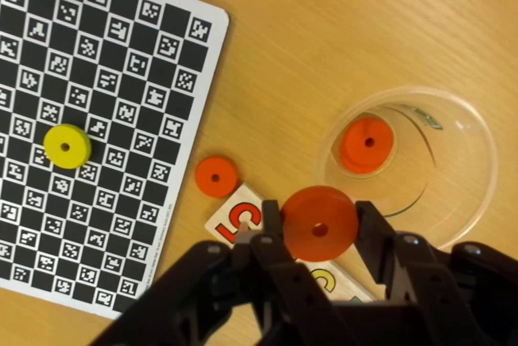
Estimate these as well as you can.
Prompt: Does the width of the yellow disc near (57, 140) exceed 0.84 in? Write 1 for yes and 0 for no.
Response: 1

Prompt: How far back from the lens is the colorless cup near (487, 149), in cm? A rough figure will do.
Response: 28 cm

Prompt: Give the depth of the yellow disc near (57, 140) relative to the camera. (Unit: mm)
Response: 286 mm

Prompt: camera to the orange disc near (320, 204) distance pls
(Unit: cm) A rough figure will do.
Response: 15 cm

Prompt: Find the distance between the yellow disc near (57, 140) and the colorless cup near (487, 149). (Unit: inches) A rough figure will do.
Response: 14 in

